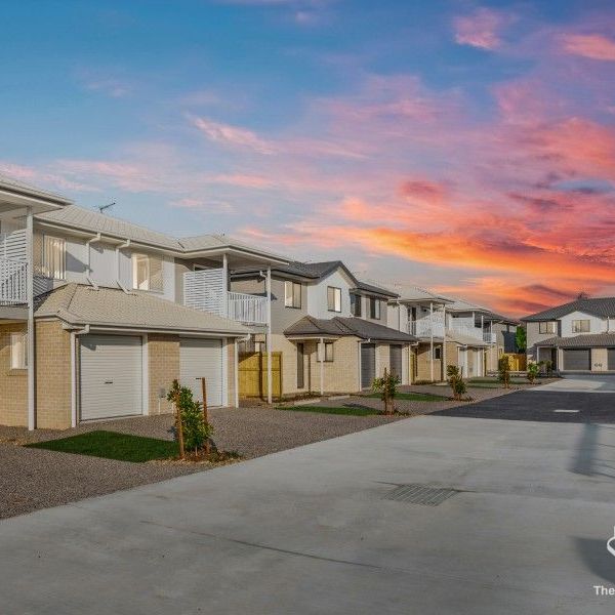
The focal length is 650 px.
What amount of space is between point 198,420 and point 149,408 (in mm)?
7367

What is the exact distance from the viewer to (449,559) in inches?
266

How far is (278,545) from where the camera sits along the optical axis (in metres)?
7.27

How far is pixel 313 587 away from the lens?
19.6ft

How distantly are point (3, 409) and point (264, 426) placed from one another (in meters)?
7.35

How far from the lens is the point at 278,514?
870 cm

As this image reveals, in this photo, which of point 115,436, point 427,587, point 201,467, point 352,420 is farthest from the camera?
point 352,420

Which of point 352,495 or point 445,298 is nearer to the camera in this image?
point 352,495

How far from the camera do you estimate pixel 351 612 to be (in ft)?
17.8

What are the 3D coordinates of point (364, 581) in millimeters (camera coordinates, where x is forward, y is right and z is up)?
(6125, 537, -2587)

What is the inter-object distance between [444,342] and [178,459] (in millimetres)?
35061

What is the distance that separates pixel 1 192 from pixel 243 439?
28.1 feet

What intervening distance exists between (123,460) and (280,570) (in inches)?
285

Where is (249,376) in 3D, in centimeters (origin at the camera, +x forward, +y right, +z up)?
(2897, -258, -309)

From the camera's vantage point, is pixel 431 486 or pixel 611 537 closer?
pixel 611 537

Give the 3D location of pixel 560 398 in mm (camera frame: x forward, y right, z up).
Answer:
(30203, 11756, -4221)

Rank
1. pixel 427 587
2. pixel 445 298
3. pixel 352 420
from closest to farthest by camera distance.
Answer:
pixel 427 587 → pixel 352 420 → pixel 445 298

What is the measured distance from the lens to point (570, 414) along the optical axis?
22.0 m

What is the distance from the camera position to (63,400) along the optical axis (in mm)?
17203

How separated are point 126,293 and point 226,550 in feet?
53.6

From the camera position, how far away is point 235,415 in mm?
21016

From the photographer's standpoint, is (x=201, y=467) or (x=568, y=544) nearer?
(x=568, y=544)

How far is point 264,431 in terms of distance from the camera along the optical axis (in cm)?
1731
